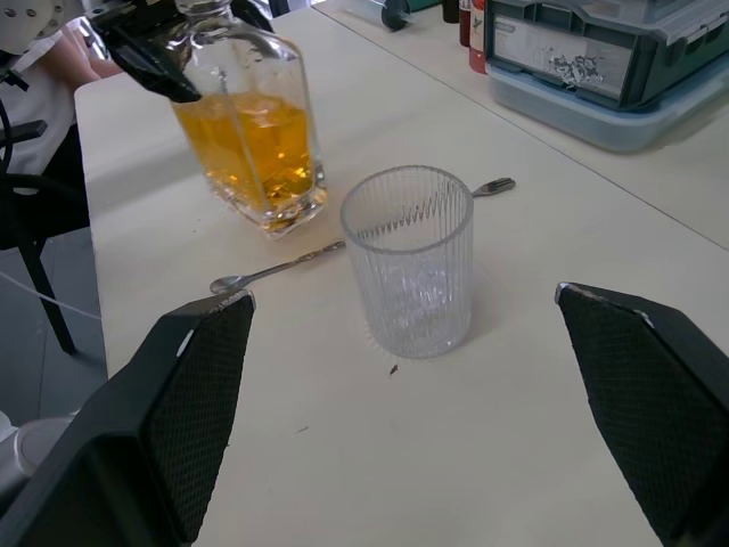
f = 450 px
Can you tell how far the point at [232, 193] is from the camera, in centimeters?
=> 32 centimeters
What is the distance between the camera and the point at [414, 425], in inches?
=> 10 inches
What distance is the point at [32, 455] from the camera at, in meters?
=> 0.39 meters
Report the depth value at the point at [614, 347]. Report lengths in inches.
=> 3 inches
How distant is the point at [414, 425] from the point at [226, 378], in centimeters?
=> 18 centimeters
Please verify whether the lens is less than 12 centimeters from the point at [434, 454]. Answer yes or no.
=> no
